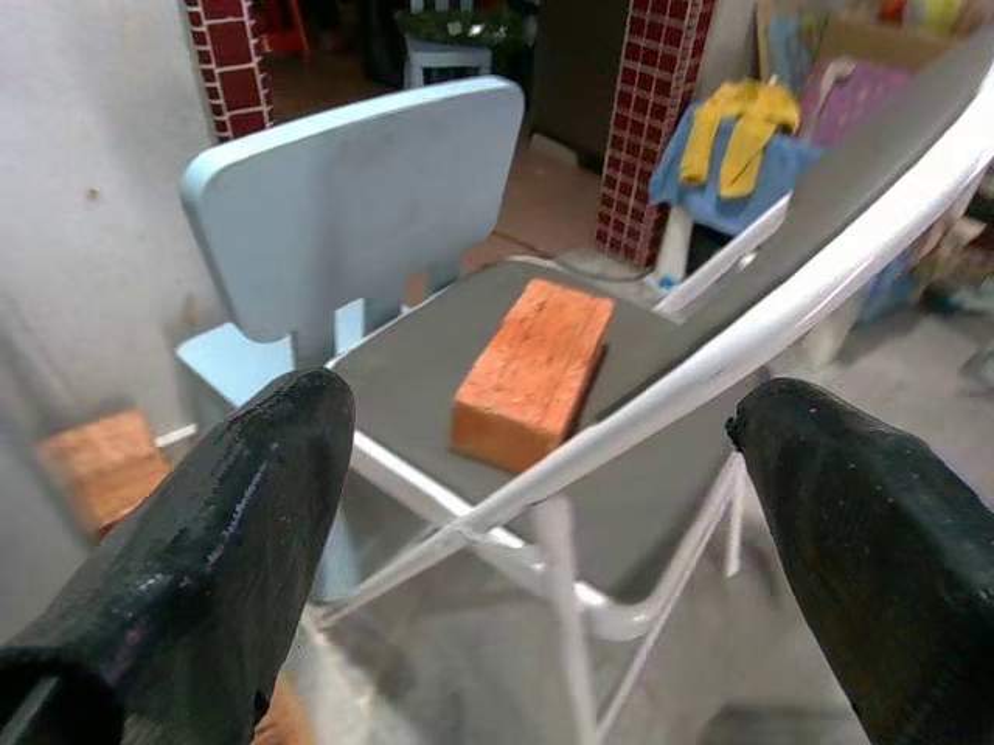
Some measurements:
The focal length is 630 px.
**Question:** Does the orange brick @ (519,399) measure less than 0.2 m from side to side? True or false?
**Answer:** true

